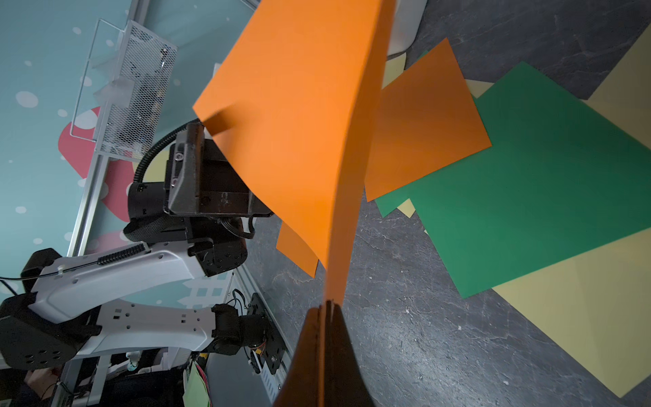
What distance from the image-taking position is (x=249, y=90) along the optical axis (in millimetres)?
124

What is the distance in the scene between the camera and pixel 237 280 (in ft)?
2.562

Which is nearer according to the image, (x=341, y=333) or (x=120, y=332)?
(x=341, y=333)

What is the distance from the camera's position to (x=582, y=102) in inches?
8.69

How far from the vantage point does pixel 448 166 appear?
1.010ft

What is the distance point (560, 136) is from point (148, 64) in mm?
677

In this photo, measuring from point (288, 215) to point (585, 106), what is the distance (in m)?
0.302

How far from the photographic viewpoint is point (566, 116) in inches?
8.97

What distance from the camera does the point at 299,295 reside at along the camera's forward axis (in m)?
0.500

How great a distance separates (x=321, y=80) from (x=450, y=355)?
313 mm

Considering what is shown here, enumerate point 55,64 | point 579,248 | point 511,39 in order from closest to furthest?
point 579,248, point 511,39, point 55,64

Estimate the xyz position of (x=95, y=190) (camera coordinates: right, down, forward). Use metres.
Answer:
(-0.558, -0.014, 0.563)

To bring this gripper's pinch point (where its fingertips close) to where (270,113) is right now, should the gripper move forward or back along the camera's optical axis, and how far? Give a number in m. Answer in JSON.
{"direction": "forward", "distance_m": 0.019}

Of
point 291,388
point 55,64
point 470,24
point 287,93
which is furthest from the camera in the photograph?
point 55,64

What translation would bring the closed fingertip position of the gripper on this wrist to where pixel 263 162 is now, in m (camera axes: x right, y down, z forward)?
(-0.033, -0.069, 0.036)

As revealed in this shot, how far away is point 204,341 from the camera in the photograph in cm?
43.8

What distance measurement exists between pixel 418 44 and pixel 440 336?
1.367ft

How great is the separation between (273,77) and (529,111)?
29.5cm

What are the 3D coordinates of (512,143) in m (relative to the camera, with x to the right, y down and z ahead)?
(0.218, -0.056, 0.257)

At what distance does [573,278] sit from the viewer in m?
0.202

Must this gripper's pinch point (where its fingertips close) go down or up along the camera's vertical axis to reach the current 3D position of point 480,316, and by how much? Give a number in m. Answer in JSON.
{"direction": "down", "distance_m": 0.071}

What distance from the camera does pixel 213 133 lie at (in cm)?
16.3

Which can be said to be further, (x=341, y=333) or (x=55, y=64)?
(x=55, y=64)

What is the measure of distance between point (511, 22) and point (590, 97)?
0.440 ft

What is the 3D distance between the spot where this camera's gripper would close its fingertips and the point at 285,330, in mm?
487

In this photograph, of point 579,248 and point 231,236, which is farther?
point 231,236

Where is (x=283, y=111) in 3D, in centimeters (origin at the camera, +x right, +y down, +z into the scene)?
(-1.7, -3.7, 10.6)
